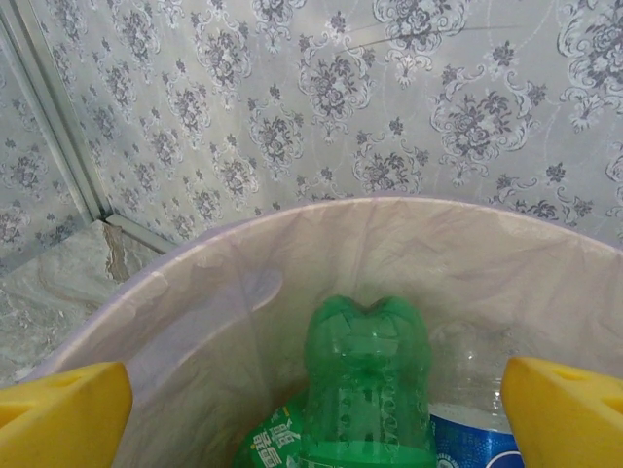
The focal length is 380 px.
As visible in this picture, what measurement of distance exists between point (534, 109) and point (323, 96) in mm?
157

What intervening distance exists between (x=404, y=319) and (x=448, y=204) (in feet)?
0.198

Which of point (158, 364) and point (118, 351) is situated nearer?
point (118, 351)

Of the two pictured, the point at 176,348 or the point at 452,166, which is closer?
the point at 176,348

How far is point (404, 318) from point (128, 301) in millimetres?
111

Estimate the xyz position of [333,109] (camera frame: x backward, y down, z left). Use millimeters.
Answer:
(-318, -104, -17)

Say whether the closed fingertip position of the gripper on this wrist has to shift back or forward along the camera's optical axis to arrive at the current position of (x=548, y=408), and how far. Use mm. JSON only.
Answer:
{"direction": "back", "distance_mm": 17}

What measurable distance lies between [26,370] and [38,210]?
269mm

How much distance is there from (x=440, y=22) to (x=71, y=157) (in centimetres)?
56.2

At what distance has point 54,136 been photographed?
0.548 metres

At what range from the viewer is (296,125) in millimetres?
348

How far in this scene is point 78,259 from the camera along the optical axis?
548mm

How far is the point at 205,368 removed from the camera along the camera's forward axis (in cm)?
18.8

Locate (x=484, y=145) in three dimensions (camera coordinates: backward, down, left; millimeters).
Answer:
(-271, -63, -123)

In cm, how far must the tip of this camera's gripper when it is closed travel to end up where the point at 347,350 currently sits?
6.8

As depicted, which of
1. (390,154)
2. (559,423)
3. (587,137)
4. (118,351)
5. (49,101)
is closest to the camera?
(559,423)

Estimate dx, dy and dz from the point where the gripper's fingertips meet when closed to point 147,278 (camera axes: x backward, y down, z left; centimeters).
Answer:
(-4.5, -1.9, 6.2)

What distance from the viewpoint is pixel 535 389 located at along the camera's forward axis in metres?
0.081

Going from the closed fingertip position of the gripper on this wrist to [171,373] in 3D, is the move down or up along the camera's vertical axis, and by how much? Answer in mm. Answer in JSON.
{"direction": "down", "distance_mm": 27}

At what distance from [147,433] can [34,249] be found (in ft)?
1.875

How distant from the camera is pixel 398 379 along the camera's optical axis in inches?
6.24

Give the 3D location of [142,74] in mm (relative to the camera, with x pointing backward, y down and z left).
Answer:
(-419, -177, 189)

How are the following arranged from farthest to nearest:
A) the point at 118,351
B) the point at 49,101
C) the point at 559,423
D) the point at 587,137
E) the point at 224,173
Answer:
1. the point at 49,101
2. the point at 224,173
3. the point at 587,137
4. the point at 118,351
5. the point at 559,423

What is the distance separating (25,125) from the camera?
1.709ft

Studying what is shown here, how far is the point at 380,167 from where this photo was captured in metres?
0.326

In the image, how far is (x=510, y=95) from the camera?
244 mm

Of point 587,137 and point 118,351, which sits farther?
point 587,137
